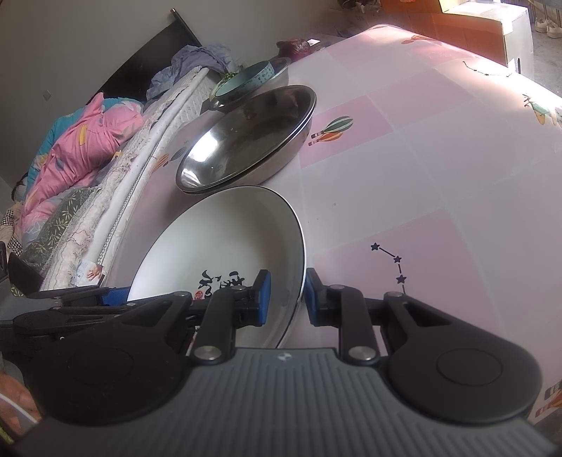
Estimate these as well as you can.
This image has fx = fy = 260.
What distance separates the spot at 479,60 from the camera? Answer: about 23.0 cm
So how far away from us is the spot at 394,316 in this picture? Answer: about 7.3 cm
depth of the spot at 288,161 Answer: about 26.7 cm
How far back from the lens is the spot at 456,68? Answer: about 24.0 cm
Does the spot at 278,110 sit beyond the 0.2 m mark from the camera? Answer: yes
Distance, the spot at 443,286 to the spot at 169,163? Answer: about 51.4 cm
